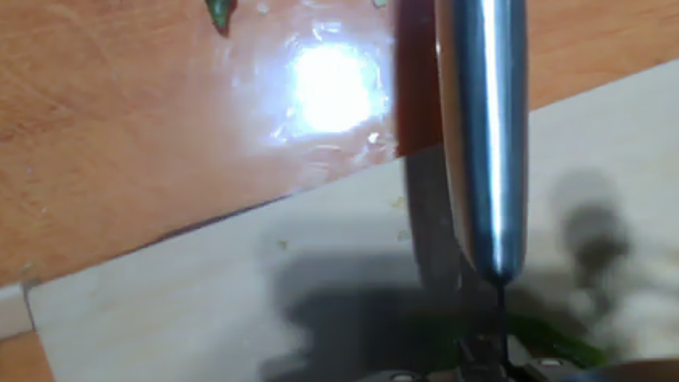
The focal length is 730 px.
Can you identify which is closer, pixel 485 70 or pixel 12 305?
pixel 485 70

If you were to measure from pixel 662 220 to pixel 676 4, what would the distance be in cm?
8.7

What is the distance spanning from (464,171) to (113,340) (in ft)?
0.51

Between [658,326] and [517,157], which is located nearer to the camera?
[517,157]

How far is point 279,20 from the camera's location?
0.943 feet

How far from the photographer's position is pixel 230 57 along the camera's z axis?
0.944 ft

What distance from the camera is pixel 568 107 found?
270 mm

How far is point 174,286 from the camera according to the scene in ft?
0.89

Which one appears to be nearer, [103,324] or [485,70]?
[485,70]

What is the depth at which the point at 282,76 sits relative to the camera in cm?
28.7

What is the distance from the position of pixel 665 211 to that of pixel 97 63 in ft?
0.74

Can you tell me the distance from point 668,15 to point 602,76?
0.04 metres

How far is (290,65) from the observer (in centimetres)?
28.7

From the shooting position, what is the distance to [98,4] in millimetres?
289

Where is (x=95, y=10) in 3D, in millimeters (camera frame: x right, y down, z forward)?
(-95, -71, 289)

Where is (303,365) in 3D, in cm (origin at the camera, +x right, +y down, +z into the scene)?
(-1.3, 6.4, 26.9)

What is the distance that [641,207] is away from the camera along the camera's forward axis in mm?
269

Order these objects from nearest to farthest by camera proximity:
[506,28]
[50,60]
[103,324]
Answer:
1. [506,28]
2. [103,324]
3. [50,60]

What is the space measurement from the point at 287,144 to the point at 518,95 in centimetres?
12.9

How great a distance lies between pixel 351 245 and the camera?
0.27m

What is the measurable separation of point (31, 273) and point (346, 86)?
142mm

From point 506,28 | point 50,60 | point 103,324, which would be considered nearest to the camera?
point 506,28

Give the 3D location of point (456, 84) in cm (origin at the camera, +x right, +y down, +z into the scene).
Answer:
(2.8, -2.6, 17.6)
